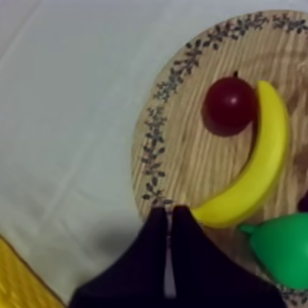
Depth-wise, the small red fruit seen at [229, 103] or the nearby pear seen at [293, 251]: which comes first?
nearby pear
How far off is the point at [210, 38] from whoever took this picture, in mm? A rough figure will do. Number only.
335
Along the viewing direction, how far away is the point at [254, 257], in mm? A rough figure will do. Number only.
291
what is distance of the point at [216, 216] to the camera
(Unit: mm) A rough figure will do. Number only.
286
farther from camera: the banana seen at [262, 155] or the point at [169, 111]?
point at [169, 111]
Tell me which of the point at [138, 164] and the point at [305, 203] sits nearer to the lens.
point at [305, 203]
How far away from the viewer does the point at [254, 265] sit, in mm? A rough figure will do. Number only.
290
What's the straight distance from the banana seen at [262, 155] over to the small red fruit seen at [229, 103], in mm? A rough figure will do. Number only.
57
